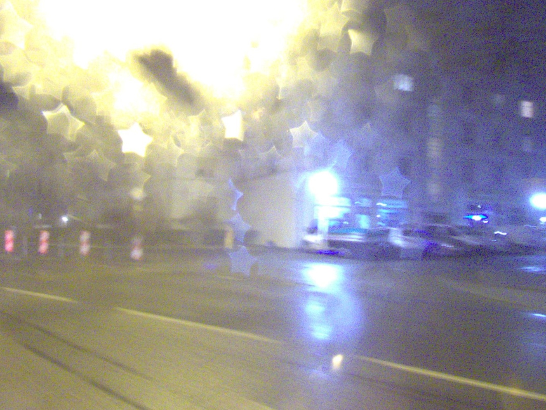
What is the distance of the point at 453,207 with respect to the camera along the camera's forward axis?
31.3m

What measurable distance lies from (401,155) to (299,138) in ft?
27.9

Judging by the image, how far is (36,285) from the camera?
18.7 meters

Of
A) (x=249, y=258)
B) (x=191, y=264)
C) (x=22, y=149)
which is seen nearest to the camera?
(x=191, y=264)

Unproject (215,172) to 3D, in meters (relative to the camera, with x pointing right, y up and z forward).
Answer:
(-4.59, 2.48, 32.54)

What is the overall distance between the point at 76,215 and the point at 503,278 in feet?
136

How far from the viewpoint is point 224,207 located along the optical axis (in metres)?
32.5

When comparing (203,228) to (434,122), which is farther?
(434,122)

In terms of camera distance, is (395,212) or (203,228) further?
(395,212)

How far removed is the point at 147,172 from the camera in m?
33.5

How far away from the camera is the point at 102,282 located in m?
17.6

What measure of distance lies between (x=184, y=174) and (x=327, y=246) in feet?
47.3

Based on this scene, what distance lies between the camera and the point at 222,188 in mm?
32453

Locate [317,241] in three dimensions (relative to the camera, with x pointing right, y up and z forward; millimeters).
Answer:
(2349, -1877, 21591)

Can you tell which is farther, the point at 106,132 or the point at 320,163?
the point at 106,132

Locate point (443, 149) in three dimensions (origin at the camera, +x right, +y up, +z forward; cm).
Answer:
(1287, 409, 3140)

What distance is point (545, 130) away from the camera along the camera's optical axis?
1459 inches

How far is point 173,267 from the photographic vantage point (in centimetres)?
1321

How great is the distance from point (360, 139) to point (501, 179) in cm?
1524

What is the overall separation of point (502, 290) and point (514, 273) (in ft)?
12.5

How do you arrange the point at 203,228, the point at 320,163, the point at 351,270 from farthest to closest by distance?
the point at 320,163, the point at 203,228, the point at 351,270

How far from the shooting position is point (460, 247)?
867 inches

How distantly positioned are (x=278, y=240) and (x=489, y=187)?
734 inches
